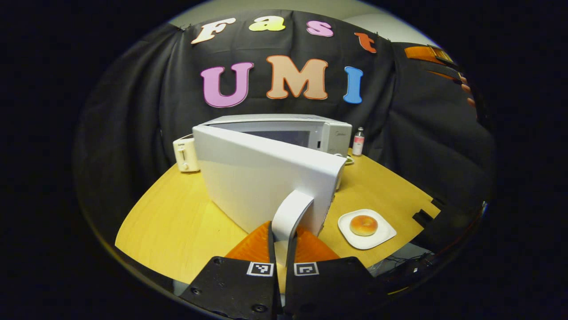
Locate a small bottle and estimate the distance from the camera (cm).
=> (358,141), 71.0 cm
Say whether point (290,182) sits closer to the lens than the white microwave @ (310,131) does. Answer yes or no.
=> yes
